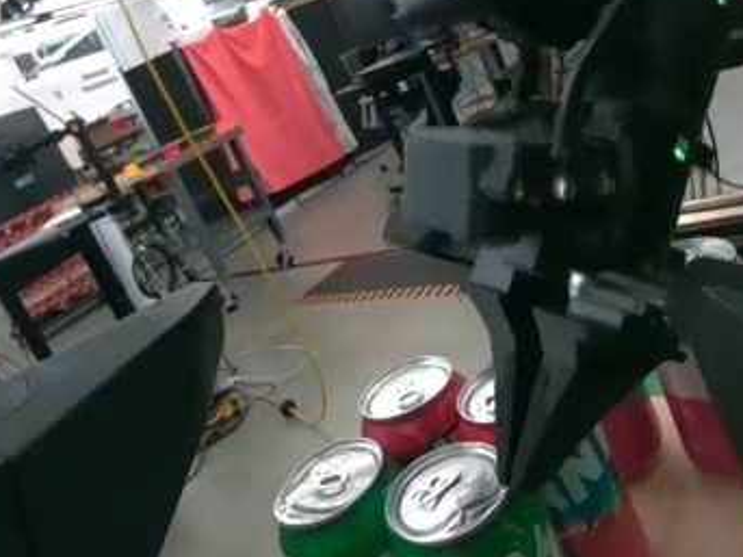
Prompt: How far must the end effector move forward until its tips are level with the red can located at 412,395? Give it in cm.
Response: Approx. 20.9 centimetres.

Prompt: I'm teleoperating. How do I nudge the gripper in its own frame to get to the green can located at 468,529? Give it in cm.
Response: 1.6 centimetres right, then 14.6 centimetres down, then 10.0 centimetres forward.

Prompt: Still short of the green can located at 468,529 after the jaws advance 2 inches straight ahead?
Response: Yes.

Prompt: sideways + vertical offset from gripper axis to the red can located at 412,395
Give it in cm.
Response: 0.2 centimetres left, then 16.7 centimetres down.

